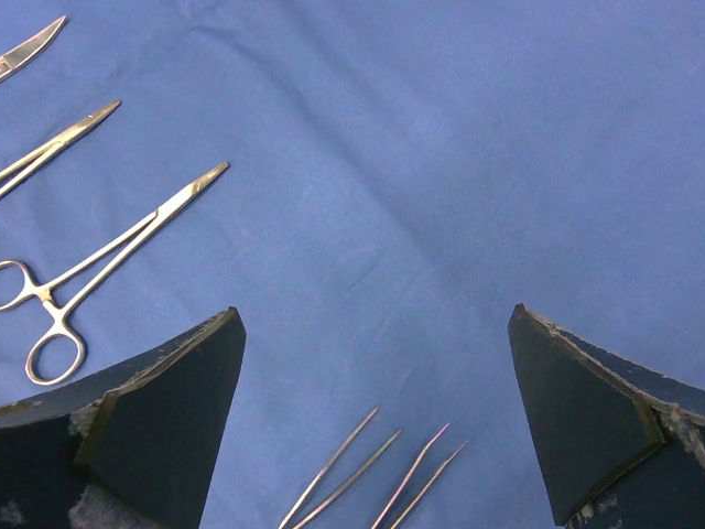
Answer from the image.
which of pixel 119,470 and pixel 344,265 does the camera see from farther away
Pixel 344,265
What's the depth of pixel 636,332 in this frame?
0.223 m
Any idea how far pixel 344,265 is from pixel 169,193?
0.099 m
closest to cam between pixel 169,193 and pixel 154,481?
Pixel 154,481
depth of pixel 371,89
0.255 m
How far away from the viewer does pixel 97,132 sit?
0.261 m
